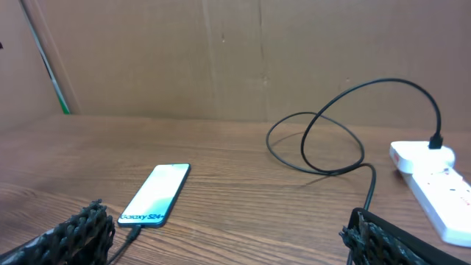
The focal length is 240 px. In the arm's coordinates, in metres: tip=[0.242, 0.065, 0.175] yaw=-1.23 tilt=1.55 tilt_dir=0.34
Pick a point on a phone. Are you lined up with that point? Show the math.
Phone: pixel (148, 210)
Going straight down, the gripper lands: below the picture
Gap right in the picture ≈ -0.151 m
Gap up in the picture ≈ 0.211 m
Picture right, in the arm's axes = (cos(yaw), sin(yaw)) = (cos(-1.23), sin(-1.23)) = (0.334, -0.942)
Picture up, in the arm's axes = (-sin(yaw), cos(yaw)) = (0.942, 0.334)
Move = gap right × picture right + gap up × picture up = -0.151 × (0.334, -0.942) + 0.211 × (0.942, 0.334) = (0.148, 0.213) m
Target = tip + move = (0.242, 0.065) + (0.148, 0.213) = (0.390, 0.278) m
Distance to move = √(0.148² + 0.213²) = 0.259 m
Lined up (within 0.02 m)? 0.259 ≥ 0.02, so no
